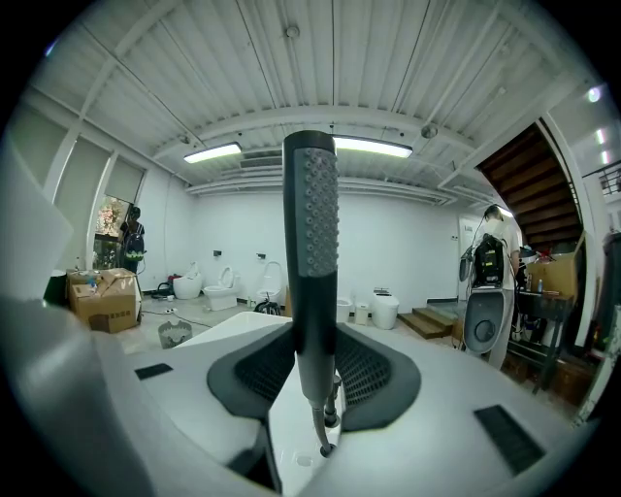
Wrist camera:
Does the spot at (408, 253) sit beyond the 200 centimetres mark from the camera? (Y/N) Y.
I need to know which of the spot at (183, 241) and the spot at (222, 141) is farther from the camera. The spot at (183, 241) is more distant.
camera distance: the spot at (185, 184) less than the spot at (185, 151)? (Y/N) N.
